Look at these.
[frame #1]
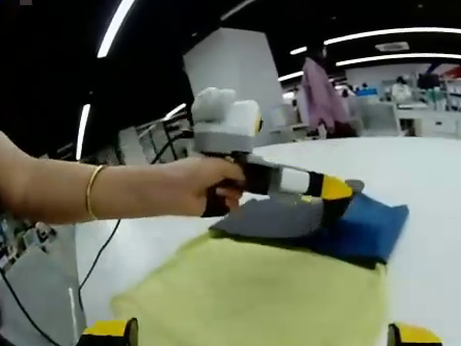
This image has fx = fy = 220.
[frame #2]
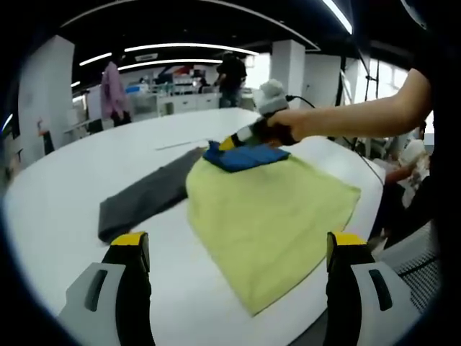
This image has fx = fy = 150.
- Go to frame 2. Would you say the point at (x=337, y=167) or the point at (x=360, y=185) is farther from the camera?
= point at (x=337, y=167)
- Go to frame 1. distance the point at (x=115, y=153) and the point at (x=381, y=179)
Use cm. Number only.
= 572.9
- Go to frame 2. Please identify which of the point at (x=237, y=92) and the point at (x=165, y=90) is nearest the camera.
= point at (x=237, y=92)
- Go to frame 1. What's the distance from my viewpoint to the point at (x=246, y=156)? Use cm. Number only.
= 21.6
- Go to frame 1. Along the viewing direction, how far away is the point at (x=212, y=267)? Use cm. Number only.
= 30.5
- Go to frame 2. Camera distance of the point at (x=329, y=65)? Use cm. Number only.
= 311.9
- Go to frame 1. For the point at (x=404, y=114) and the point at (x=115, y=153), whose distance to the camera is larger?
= point at (x=115, y=153)
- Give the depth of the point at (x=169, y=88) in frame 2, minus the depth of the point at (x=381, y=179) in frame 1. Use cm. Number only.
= 438.6
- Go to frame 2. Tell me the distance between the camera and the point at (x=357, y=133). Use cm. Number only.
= 20.5
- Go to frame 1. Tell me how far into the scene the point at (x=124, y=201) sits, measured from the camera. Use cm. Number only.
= 19.8
